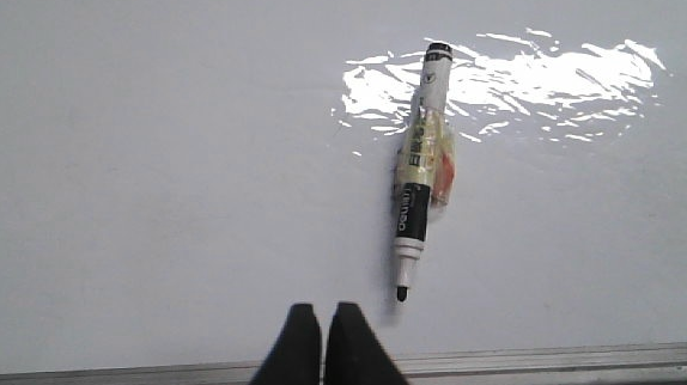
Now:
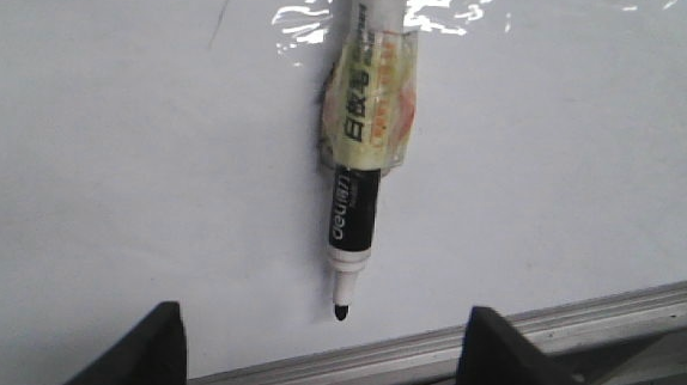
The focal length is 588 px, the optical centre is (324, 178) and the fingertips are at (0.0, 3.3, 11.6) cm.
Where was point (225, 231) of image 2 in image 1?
[327, 243]
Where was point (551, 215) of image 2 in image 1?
[558, 267]
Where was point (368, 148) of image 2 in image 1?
[423, 170]
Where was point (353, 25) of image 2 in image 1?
[416, 110]
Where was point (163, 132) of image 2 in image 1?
[299, 176]
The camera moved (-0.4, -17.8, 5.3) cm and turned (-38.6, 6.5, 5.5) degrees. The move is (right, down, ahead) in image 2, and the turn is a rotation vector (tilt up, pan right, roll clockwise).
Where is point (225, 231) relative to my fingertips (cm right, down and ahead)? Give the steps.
In image 1: (327, 243)
Lens distortion: small
With the camera's turn undone = (327, 243) rotated by (38.6, -6.5, -5.5) degrees = (237, -191)
Parallax in y = -191 − 231 = -422 px
Pixels from centre = -191 − 178 = -369 px
Depth = (focal length × move down − pixels from centre × move ahead) ÷ parallax = (588 × (-17.8) − (-369) × 5.3) ÷ (-422) = (-10466.4 − (-1955.7)) ÷ (-422) = -8510.7 ÷ (-422) = 20.2 cm
Right of the camera = (x − centre x) × depth ÷ focal length = (225 − 324) × 20.2 ÷ 588 = -3.4 cm
Down from the camera = (y − centre y) × depth ÷ focal length = (231 − 178) × 20.2 ÷ 588 = 1.8 cm
From the fingertips = (right, down, depth) − fingertips = (-3.4, 1.8, 20.2) − (0.0, 3.3, 11.6) = (-3.4, -1.5, 8.6) cm
Between the fingers? no
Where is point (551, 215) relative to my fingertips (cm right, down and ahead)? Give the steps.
In image 1: (558, 267)
Lens distortion: small
With the camera's turn undone = (558, 267) rotated by (38.6, -6.5, -5.5) degrees = (498, -180)
Parallax in y = -180 − 215 = -395 px
Pixels from centre = -180 − 178 = -358 px
Depth = (focal length × move down − pixels from centre × move ahead) ÷ parallax = (588 × (-17.8) − (-358) × 5.3) ÷ (-395) = (-10466.4 − (-1897.4)) ÷ (-395) = -8569 ÷ (-395) = 21.7 cm
Right of the camera = (x − centre x) × depth ÷ focal length = (551 − 324) × 21.7 ÷ 588 = 8.4 cm
Down from the camera = (y − centre y) × depth ÷ focal length = (215 − 178) × 21.7 ÷ 588 = 1.4 cm
From the fingertips = (right, down, depth) − fingertips = (8.4, 1.4, 21.7) − (0.0, 3.3, 11.6) = (8.4, -1.9, 10.1) cm
Between the fingers? no
